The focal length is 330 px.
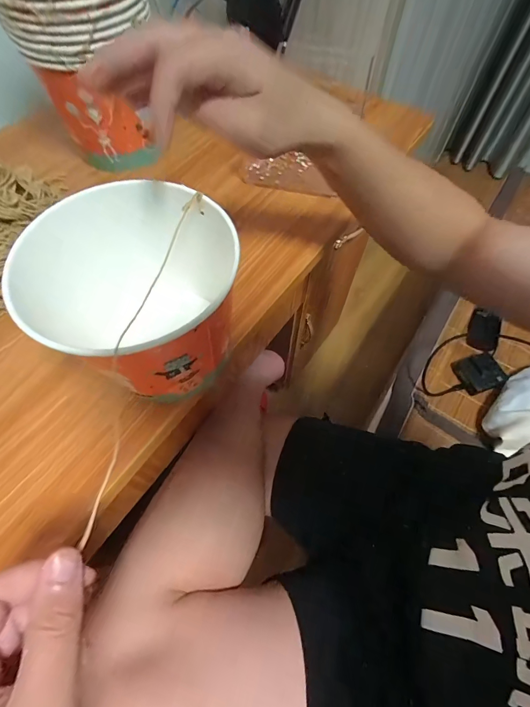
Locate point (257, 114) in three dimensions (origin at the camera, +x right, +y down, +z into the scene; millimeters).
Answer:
(-5, -168, 235)

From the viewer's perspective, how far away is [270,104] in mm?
228

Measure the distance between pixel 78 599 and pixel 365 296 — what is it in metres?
1.205

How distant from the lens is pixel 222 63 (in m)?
0.208

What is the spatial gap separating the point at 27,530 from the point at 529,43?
1800 mm

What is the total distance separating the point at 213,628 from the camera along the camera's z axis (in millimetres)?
301

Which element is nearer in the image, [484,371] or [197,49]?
[197,49]

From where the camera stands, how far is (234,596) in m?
0.341

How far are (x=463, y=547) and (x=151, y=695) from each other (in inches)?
11.46

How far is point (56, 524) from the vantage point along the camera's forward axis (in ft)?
0.916

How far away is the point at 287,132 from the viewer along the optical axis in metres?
0.252

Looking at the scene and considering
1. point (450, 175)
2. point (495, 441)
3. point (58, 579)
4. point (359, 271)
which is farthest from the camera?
point (450, 175)

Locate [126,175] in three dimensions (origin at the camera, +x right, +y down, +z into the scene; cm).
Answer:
(-21.1, -27.2, 50.8)

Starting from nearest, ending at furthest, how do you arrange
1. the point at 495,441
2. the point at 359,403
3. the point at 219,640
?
the point at 219,640 → the point at 495,441 → the point at 359,403

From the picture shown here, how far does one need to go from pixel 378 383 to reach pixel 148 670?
45.40 inches

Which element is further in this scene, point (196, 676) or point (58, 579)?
point (196, 676)

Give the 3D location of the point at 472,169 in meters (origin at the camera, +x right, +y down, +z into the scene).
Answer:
(1.059, -0.939, 1.706)

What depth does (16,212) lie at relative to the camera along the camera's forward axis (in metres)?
0.371

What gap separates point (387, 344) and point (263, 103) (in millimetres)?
1063

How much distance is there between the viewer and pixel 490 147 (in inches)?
63.71

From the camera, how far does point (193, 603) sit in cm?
31.3

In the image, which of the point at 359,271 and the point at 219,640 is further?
the point at 359,271

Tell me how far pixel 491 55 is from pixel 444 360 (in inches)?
40.44
